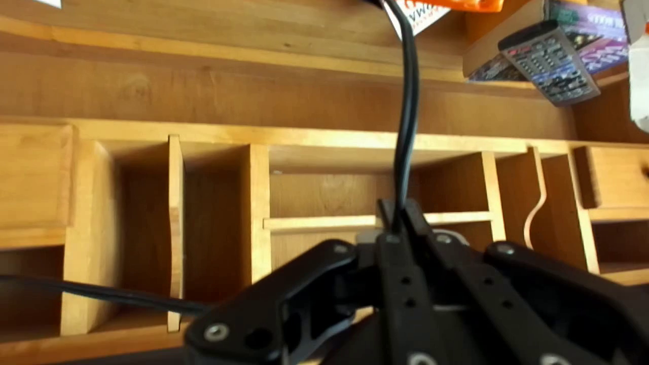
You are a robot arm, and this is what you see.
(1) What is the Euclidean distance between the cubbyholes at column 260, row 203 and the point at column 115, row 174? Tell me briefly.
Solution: I'd say 0.16m.
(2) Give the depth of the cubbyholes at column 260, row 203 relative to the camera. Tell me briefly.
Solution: It's about 0.35m away.
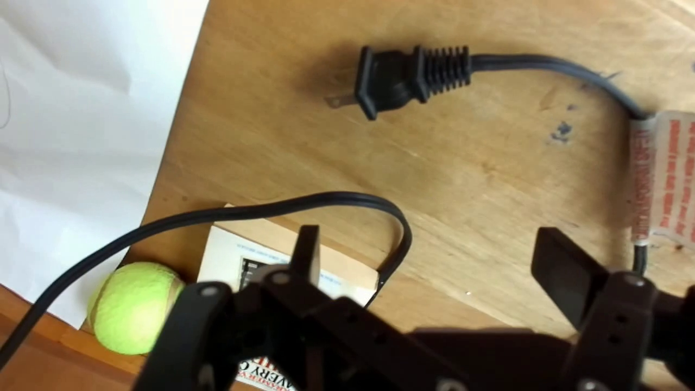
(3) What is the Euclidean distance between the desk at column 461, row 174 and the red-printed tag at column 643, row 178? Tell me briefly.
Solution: I'd say 0.08m.
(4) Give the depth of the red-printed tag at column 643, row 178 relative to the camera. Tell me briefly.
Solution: It's about 0.17m away.
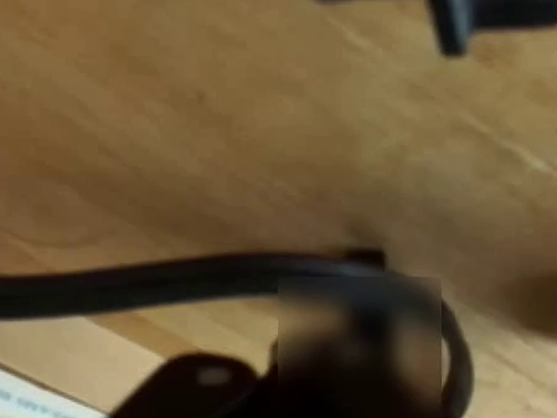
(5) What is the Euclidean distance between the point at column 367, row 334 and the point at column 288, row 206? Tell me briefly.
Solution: I'd say 0.04m.
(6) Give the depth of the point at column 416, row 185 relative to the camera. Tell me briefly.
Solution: It's about 0.15m away.
